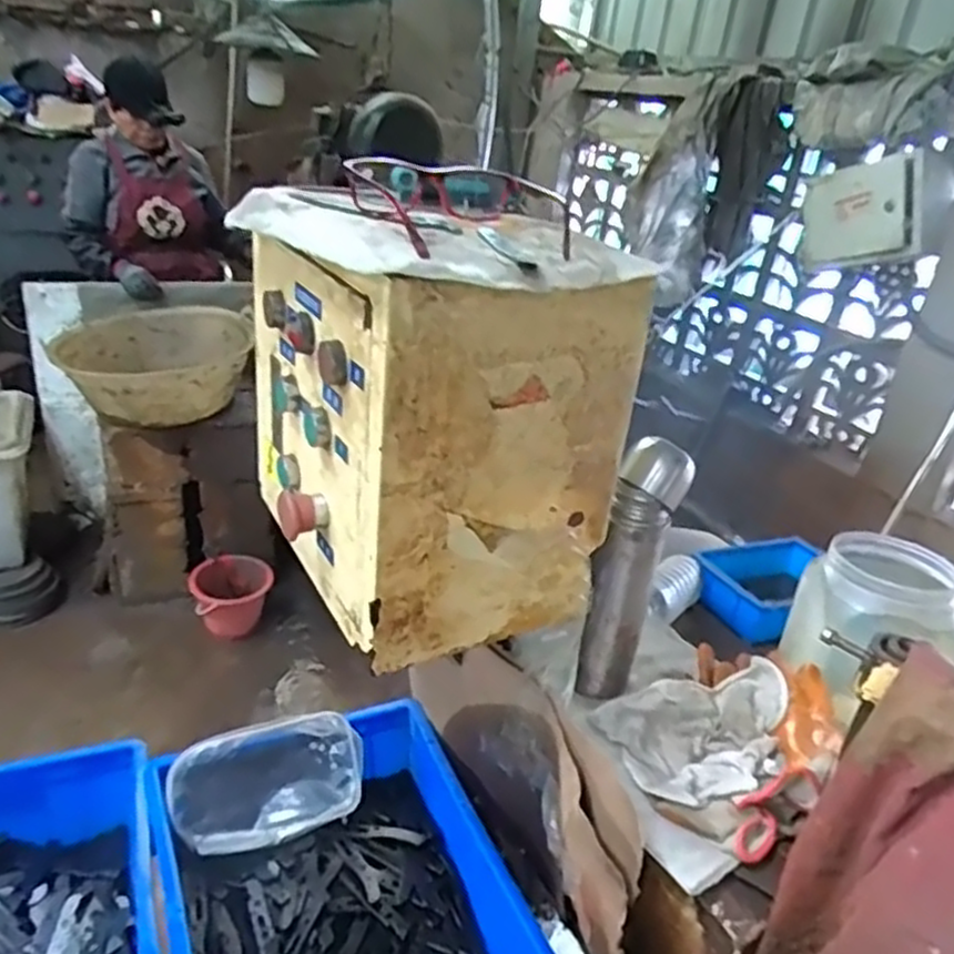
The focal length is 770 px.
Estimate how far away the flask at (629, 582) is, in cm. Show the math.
Opposite edges: (665, 438), (583, 695)
True span ≈ 25.2 cm
Span in pixels = √((665 - 583)² + (695 - 438)²) = 270 px
Depth = focal length · true span / span in pixels = 770 · 25.2 / 270 = 71.9 cm
